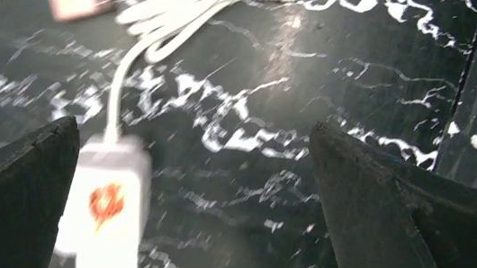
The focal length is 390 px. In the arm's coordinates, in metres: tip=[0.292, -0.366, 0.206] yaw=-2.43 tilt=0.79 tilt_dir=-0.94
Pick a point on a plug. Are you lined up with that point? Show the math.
Plug: at (101, 226)
Spot straight below the gripper: (178, 82)
Error right in the image ≈ -0.053 m
Error up in the image ≈ -0.085 m
Image right, in the arm's axes = (cos(yaw), sin(yaw)) = (cos(-2.43), sin(-2.43)) = (-0.757, -0.653)
Image up, in the arm's axes = (-sin(yaw), cos(yaw)) = (0.653, -0.757)
Move = error right · image right + error up · image up = -0.053 · (-0.757, -0.653) + (-0.085) · (0.653, -0.757) = (-0.015, 0.099) m
Goal = tip + move = (0.292, -0.366) + (-0.015, 0.099) = (0.277, -0.267) m
Distance to move = √((-0.015)² + 0.099²) = 0.100 m
Lined up (within 0.02 m)? 0.100 ≥ 0.02, so no
